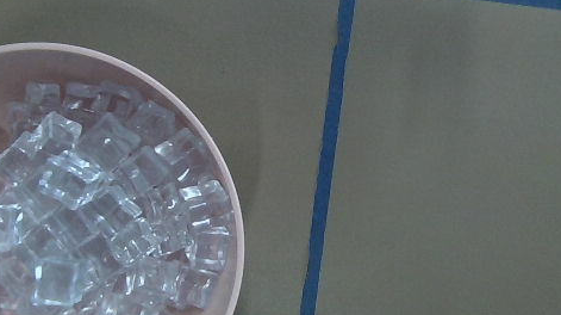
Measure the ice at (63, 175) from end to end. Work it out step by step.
True size ≈ 3.3 cm
Endpoints: (46, 165), (95, 194)
Apparent size = √((95 − 46)² + (194 − 165)²) = 57 px
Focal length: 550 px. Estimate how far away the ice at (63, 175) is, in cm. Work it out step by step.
Depth = focal length × true size ÷ apparent size = 550 × 3.3 ÷ 57 = 31.8 cm
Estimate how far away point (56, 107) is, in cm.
32.2
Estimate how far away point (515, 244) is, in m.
0.374
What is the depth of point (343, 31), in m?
0.364
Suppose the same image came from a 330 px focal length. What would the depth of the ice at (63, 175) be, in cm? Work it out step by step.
Depth = focal length × true size ÷ apparent size = 330 × 3.3 ÷ 57 = 19.1 cm
